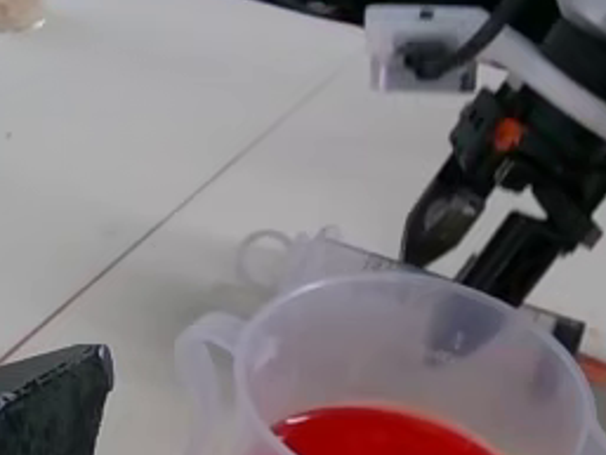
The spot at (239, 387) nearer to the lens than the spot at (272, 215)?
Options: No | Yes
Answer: Yes
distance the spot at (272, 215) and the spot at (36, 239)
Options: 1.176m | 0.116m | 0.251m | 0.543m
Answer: 0.116m
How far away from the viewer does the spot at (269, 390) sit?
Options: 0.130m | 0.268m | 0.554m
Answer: 0.268m
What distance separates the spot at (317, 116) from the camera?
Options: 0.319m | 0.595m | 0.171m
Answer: 0.595m
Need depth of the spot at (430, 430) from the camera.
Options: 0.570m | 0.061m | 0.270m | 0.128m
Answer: 0.270m
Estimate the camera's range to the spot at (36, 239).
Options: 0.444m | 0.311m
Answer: 0.444m
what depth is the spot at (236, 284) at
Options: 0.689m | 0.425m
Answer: 0.425m
